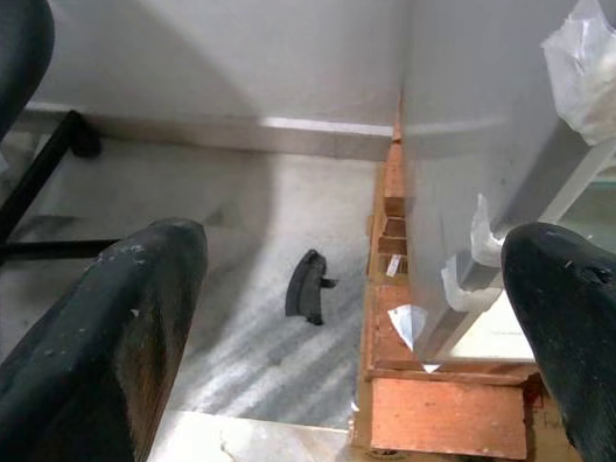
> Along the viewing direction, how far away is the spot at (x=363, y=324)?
741 millimetres
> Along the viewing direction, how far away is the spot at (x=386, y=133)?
820 millimetres
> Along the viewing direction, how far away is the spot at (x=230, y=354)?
774 millimetres
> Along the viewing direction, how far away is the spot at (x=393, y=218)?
689 millimetres
